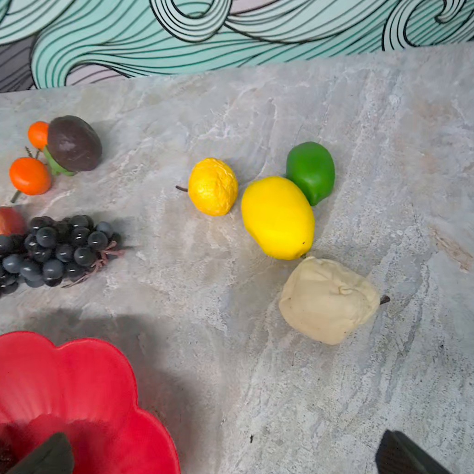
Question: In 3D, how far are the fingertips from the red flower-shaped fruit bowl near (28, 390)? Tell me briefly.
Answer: Roughly 0.256 m.

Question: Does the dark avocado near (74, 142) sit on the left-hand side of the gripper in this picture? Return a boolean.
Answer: true

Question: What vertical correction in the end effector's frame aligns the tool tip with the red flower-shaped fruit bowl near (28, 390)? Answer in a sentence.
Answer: Move 0.125 m down.

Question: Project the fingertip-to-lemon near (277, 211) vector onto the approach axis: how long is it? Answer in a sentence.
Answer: The lemon near (277, 211) is 0.215 m ahead.

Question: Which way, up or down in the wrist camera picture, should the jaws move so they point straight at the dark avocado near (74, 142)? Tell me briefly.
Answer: Up from the camera's view.

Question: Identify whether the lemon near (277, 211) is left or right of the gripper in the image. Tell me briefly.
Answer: Easy: right.

